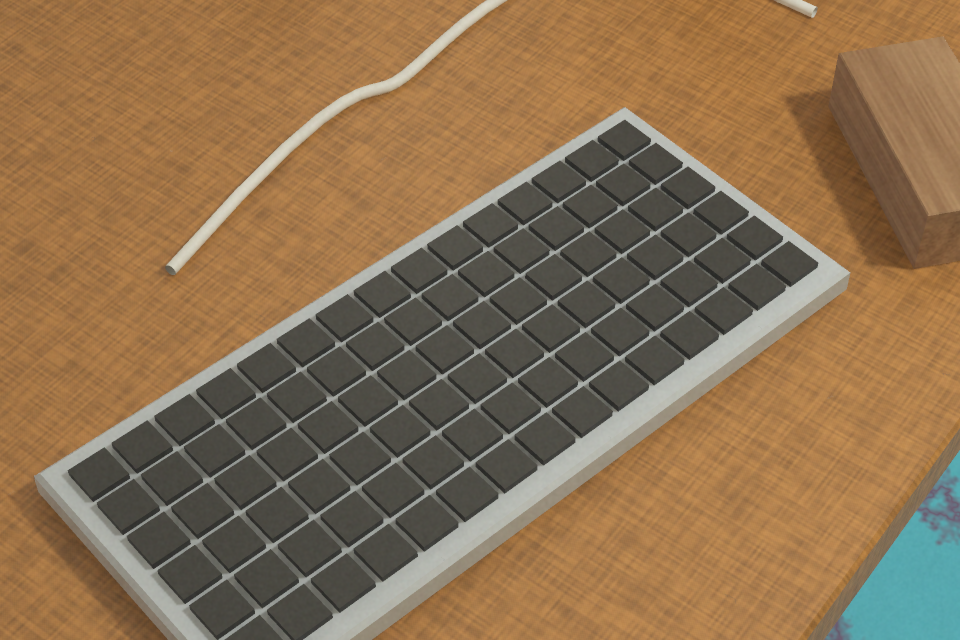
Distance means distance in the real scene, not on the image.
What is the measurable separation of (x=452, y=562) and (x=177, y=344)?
6.17 inches

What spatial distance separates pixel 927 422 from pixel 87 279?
0.34 metres

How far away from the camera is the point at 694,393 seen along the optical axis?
2.309ft

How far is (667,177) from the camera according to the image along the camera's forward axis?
2.530 feet

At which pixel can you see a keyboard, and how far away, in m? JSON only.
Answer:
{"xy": [439, 395], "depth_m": 0.691}

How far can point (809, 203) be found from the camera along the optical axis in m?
0.78

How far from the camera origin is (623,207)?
76.0 cm

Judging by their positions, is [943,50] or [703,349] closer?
[703,349]

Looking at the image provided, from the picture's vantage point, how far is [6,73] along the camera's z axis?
0.83 m

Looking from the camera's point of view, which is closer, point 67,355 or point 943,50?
point 67,355

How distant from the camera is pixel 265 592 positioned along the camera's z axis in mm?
635

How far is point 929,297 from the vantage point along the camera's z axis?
74.6 centimetres

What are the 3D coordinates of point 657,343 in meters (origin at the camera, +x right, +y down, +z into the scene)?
(0.068, 0.009, 0.708)

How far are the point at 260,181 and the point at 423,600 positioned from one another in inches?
8.73

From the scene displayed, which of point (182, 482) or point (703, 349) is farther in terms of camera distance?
point (703, 349)

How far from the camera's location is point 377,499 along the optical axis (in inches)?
25.99

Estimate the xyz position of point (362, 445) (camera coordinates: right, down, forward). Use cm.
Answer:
(-4.3, 4.6, 67.6)

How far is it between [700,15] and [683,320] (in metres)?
0.20
